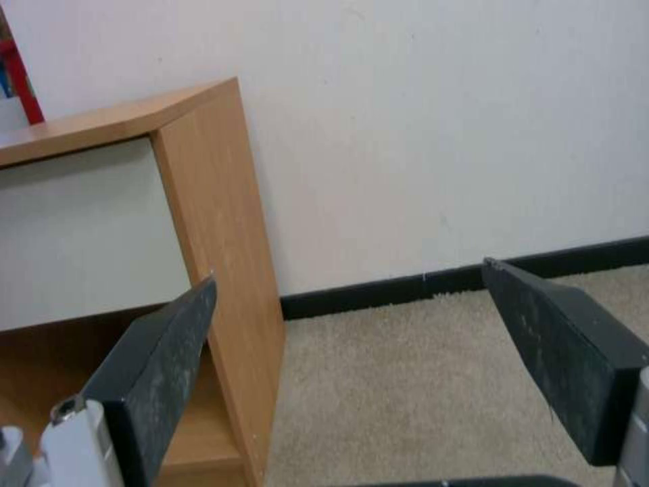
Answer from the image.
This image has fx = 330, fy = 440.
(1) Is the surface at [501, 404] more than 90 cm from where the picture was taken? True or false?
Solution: false
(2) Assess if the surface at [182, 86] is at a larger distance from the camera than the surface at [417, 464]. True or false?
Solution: true
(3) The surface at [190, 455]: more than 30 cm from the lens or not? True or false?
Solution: true
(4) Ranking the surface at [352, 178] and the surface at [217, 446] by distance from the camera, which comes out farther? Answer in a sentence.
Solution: The surface at [352, 178] is the farther one.
